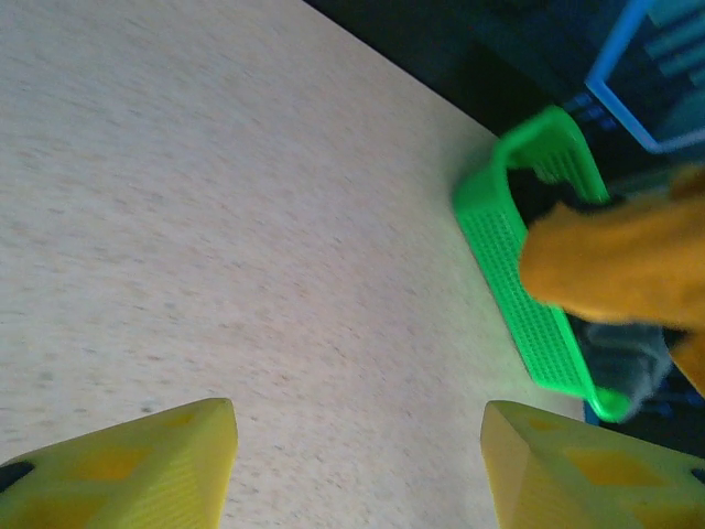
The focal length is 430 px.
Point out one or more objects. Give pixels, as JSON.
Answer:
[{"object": "green basket", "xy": [516, 270]}]

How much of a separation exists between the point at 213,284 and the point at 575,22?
0.468m

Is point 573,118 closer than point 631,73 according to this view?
No

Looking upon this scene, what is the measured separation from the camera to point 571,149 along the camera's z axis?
61.6cm

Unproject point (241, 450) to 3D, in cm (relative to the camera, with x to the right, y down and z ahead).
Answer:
(-8.5, 14.3, 32.8)

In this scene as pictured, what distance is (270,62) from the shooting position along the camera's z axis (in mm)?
414

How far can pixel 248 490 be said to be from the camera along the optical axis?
326 millimetres

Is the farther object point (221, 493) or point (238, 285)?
point (238, 285)

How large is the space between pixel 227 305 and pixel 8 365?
14.1 cm

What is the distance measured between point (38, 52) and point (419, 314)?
0.399m

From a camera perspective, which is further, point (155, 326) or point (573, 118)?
point (573, 118)

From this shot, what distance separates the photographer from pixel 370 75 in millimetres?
500

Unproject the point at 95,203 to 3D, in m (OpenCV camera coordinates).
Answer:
(-0.179, -0.042, 0.297)

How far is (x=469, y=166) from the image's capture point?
23.37 inches

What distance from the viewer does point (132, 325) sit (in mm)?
297

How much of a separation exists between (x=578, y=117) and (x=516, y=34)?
188 mm

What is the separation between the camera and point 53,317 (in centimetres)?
27.0

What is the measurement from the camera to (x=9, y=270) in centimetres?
26.1
